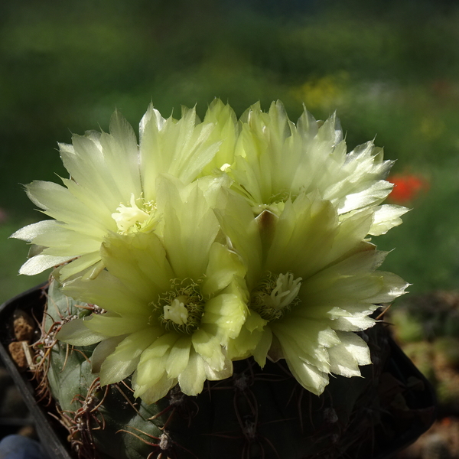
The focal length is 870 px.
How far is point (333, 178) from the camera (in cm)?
20.3
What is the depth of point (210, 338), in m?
0.181
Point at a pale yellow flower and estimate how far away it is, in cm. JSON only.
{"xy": [112, 187], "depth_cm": 20.0}
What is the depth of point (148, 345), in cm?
18.4
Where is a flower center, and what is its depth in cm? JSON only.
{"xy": [275, 295], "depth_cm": 18.6}
